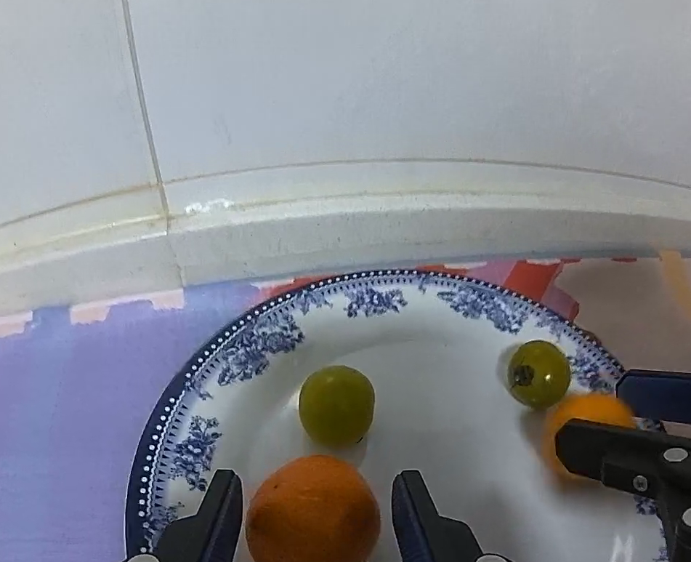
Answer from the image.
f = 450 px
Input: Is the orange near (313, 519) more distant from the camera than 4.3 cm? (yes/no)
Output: Yes.
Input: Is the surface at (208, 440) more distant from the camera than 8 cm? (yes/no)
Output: Yes.
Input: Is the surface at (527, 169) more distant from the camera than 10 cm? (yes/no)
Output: Yes.
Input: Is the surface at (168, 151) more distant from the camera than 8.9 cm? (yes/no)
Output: Yes.
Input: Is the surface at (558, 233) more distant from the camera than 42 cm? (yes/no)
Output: No.
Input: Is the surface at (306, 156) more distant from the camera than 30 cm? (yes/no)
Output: No.
